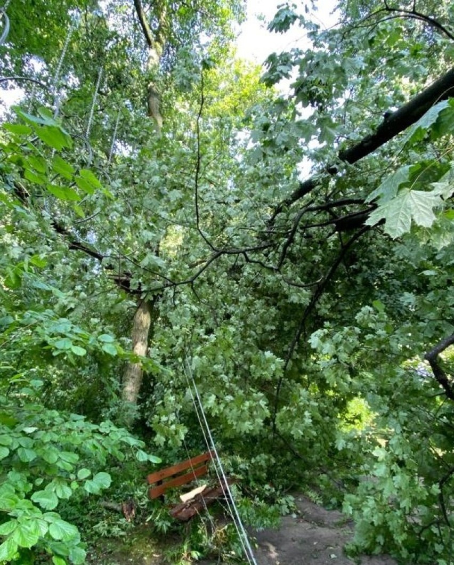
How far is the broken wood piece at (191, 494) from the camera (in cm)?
373.0
